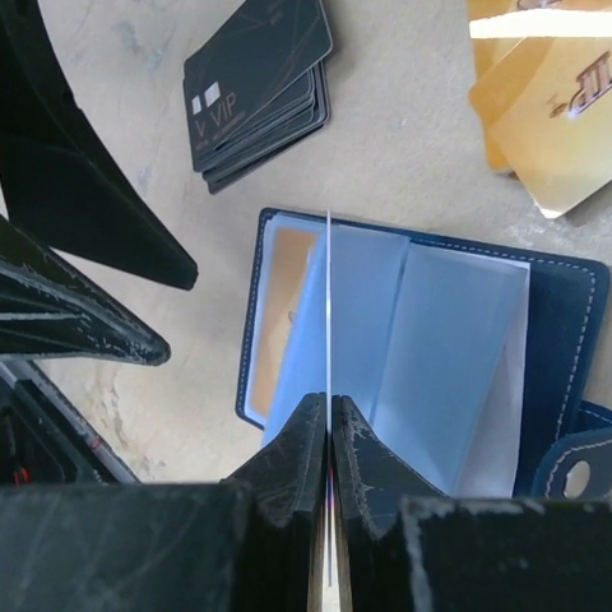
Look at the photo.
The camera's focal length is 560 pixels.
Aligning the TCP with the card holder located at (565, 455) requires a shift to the right.
